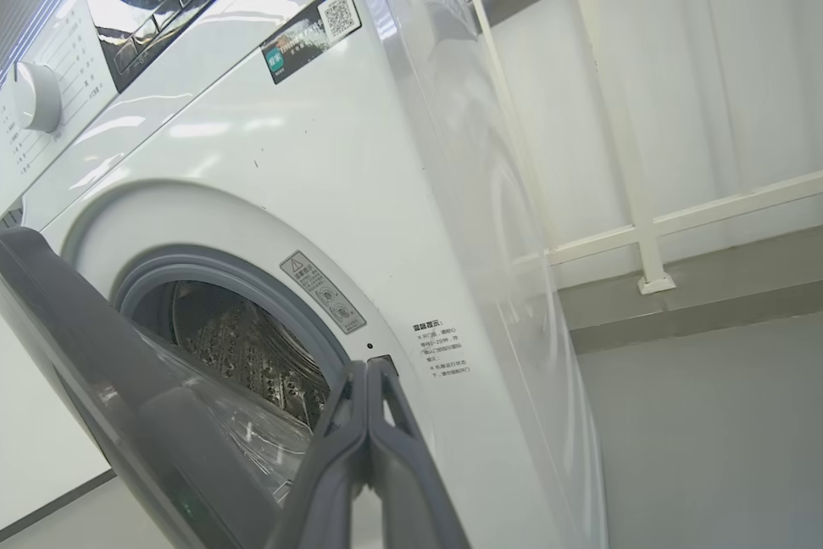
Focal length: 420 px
[request] What is the depth value of the control dial? Report lengths in cm. A rough figure will do. Spell it out.
[reply] thirty-two centimetres
[request] Which is nearer to us in this shot, the white railing or the door?
[reply] the door
[request] Give an estimate of the overall length of the control dial. Report lengths in cm. A rough figure will do. Spell it out.
[reply] five centimetres
[request] Is the breadth of the control dial smaller than 1.8 centimetres? (Y/N)
[reply] N
